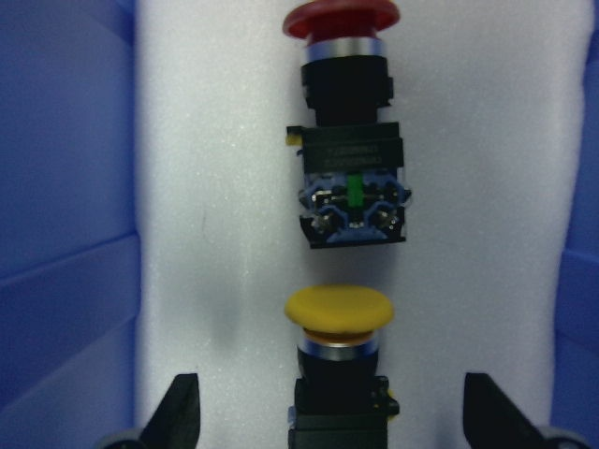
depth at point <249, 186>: 17 cm
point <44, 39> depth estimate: 11 cm
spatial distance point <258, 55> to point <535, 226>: 13 cm
